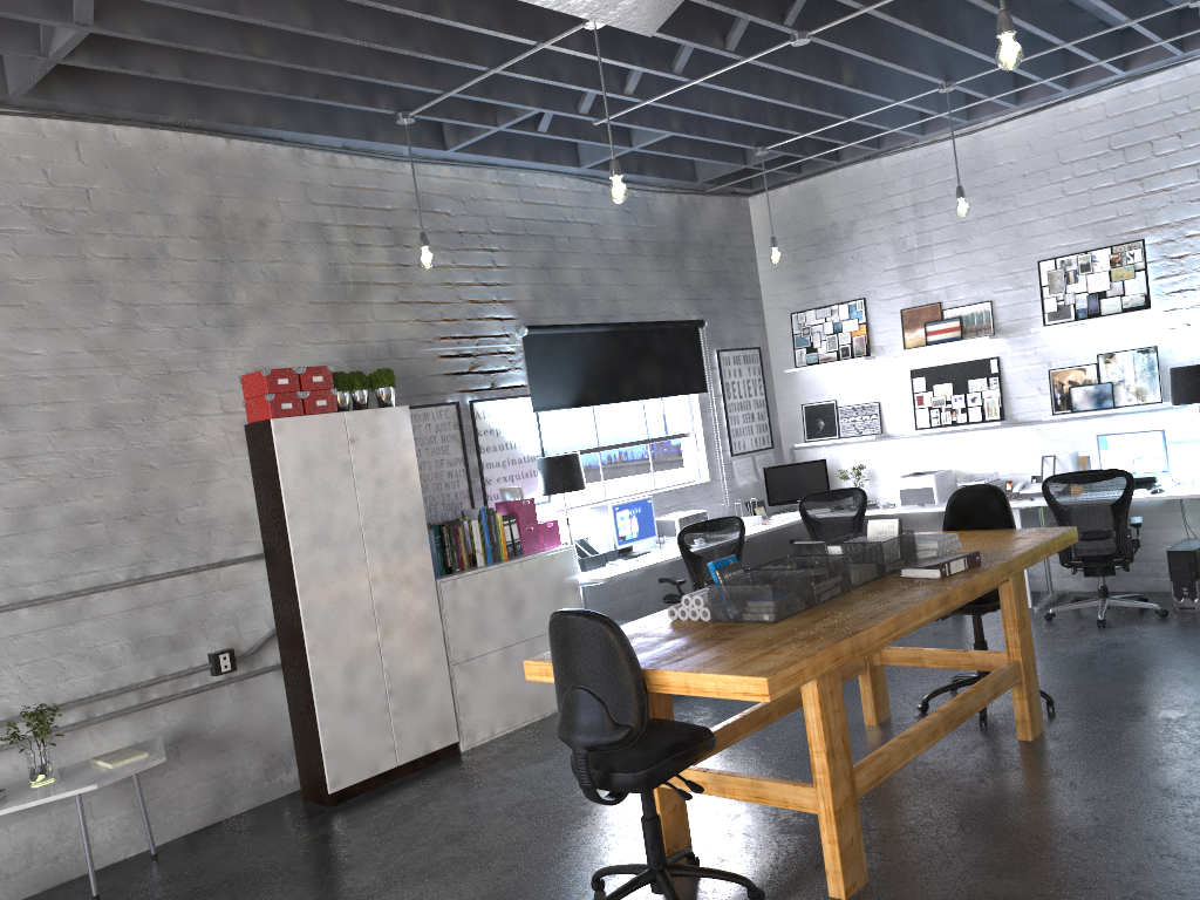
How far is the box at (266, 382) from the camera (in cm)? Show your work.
Edge pixels: (242, 387), (298, 378)
True size: about 30.4 cm
Size in pixels = sqrt((298 - 242)^2 + (387 - 378)^2) = 57 px
Focal length: about 1040 px
Depth = focal length * true size / size in pixels = 1040 * 30.4 / 57 = 554.7 cm
